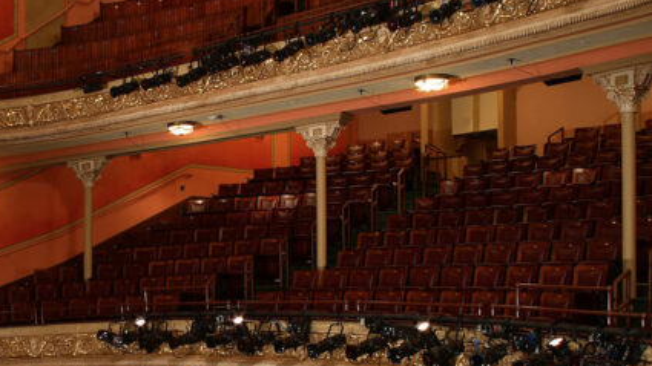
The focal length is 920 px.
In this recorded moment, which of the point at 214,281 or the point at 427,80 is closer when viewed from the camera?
the point at 427,80

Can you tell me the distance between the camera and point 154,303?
43.9 ft

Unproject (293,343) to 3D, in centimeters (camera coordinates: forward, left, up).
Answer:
(1167, 42, -202)

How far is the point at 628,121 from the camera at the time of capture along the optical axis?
1006 cm

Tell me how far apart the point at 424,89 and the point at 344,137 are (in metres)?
11.0

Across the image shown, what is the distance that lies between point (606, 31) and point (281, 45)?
4449 millimetres

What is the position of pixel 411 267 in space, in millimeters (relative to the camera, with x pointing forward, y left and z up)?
(11761, -1021, -1047)

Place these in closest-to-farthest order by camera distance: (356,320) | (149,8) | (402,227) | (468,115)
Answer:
1. (356,320)
2. (402,227)
3. (149,8)
4. (468,115)

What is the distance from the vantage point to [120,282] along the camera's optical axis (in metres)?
14.4

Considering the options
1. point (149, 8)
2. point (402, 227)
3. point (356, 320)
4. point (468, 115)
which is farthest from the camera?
point (468, 115)

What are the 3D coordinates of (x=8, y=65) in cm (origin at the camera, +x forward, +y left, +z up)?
(1561, 555, 209)

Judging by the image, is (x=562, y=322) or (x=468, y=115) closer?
(x=562, y=322)

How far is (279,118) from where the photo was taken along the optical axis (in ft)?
43.9

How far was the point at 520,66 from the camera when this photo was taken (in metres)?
10.9

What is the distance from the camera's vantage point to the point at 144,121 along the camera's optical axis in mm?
13438

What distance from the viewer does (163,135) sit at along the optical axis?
1433 centimetres

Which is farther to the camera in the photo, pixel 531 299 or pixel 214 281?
pixel 214 281

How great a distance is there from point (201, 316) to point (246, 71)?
3.37 meters

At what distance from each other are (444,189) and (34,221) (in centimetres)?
720

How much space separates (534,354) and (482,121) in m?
11.0

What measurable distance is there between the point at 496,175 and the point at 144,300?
216 inches

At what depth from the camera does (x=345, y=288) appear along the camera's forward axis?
40.0 ft

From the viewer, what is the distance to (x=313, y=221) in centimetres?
1445
